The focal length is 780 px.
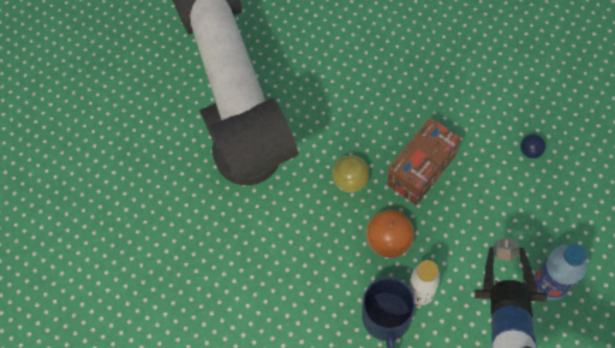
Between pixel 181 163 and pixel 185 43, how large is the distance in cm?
25.4

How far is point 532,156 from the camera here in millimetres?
1353

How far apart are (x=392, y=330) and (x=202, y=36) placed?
0.54 m

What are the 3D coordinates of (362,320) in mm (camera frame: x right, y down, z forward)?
(88, 234, 1280)

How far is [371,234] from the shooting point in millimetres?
1283

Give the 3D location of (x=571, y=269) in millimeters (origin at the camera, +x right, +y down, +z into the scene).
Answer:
(385, 138, 1161)

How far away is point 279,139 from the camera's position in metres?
1.10

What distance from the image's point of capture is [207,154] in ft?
4.64

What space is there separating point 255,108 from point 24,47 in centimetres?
64.4

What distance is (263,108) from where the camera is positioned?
3.669 ft

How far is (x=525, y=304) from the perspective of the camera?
95.6 centimetres

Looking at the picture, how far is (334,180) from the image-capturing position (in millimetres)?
1347

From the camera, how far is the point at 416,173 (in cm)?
129.7

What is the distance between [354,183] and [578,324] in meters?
0.42

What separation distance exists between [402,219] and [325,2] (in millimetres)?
493

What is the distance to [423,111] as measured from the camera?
142.5 centimetres

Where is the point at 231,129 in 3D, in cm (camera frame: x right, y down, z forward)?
(-10.8, -6.3, 110.2)
